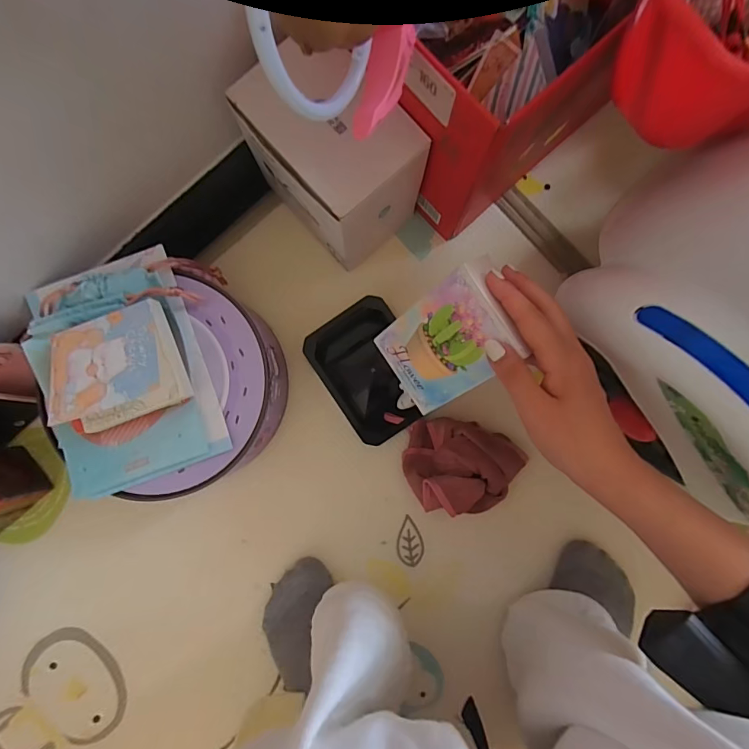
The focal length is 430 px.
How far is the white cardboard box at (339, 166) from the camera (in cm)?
40.8
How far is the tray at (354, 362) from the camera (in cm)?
45.2
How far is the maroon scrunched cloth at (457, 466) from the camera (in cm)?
44.3
